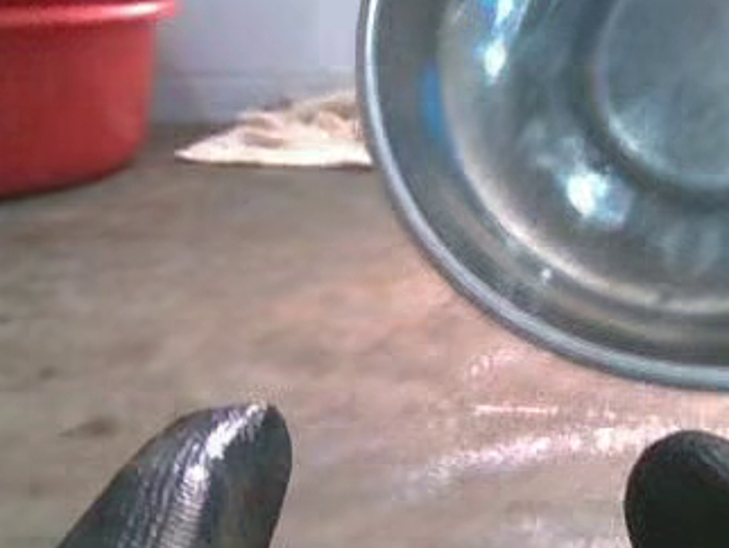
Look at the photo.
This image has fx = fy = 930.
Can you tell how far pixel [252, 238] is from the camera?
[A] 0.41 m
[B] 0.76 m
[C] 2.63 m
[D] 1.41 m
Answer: A
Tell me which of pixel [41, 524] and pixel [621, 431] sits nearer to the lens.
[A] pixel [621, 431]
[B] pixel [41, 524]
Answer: B
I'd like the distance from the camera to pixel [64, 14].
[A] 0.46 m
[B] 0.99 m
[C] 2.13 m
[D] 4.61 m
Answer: A
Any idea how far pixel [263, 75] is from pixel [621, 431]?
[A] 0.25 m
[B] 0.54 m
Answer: B
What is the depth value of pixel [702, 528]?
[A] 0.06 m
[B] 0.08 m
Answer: B
